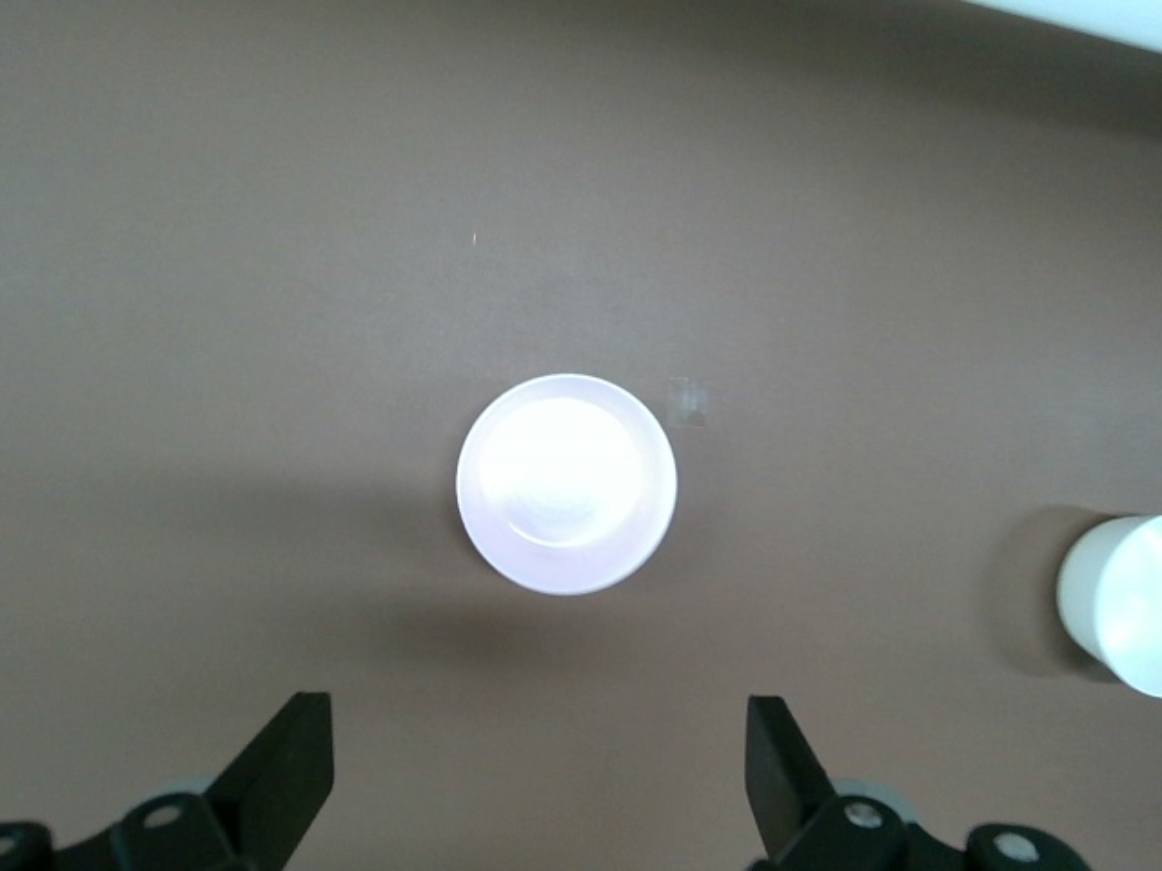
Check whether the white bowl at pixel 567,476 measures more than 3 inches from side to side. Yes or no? Yes.
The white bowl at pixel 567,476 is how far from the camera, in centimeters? That's 42.4 centimeters.
